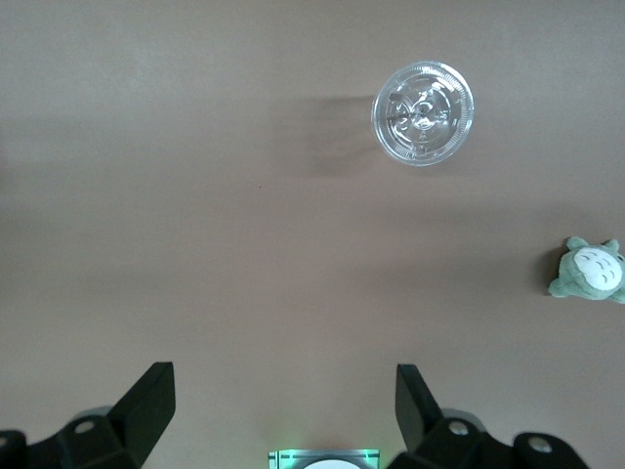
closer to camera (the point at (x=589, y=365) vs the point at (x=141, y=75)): the point at (x=141, y=75)
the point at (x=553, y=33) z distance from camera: 0.478 metres
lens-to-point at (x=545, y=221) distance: 0.549 metres
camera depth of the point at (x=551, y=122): 0.509 metres
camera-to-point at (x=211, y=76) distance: 0.483 metres
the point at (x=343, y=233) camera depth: 0.547 metres
